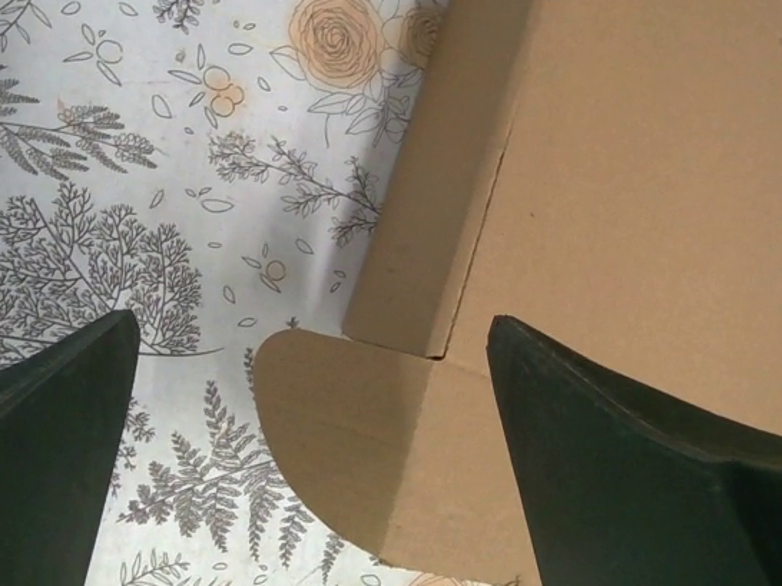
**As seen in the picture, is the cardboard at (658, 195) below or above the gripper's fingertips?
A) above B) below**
A)

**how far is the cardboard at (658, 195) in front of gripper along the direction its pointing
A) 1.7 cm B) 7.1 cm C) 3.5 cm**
B)

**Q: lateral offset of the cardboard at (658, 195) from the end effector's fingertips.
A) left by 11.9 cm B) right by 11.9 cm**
B)

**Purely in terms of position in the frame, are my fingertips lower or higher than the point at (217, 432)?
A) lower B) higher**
B)

